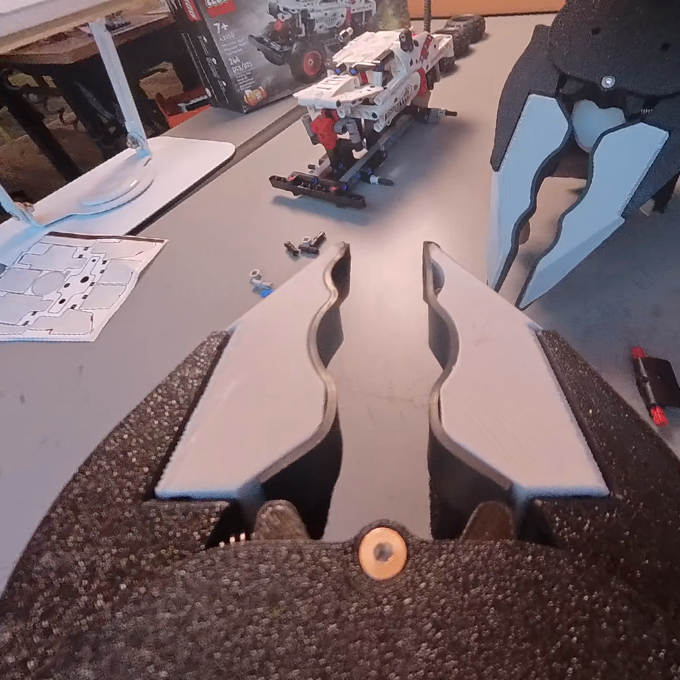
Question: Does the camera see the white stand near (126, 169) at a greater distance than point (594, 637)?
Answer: yes

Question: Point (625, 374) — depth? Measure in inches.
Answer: 7.1

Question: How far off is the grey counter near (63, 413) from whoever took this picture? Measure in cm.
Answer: 26.7

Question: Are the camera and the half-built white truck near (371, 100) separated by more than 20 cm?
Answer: yes

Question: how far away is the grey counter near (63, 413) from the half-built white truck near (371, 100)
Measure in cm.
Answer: 29.8

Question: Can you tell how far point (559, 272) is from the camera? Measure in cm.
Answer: 18.8

